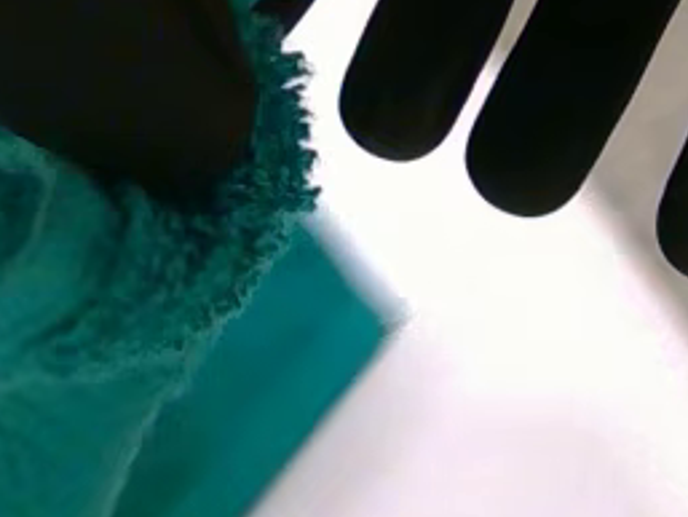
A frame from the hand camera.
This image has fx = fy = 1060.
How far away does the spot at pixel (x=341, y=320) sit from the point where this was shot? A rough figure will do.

40 centimetres

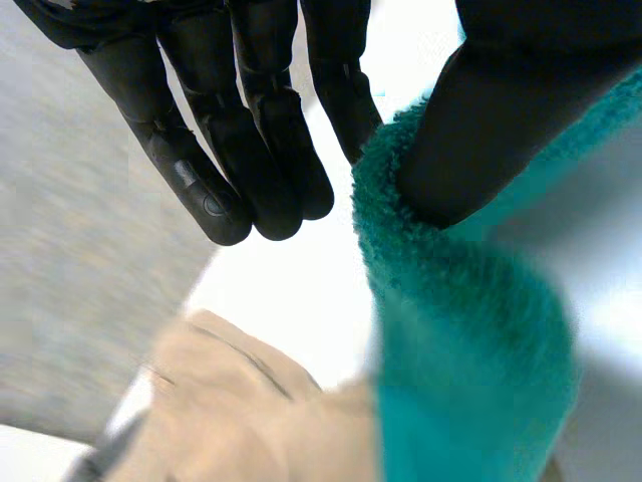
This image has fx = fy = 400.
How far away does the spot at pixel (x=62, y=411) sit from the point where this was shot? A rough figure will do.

57 centimetres

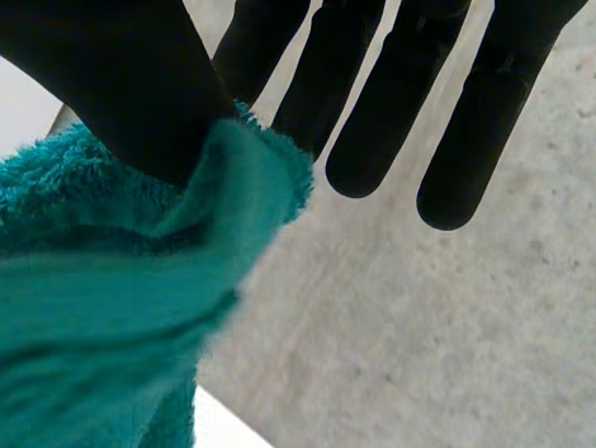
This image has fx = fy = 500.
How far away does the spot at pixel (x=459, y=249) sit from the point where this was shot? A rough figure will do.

62 centimetres

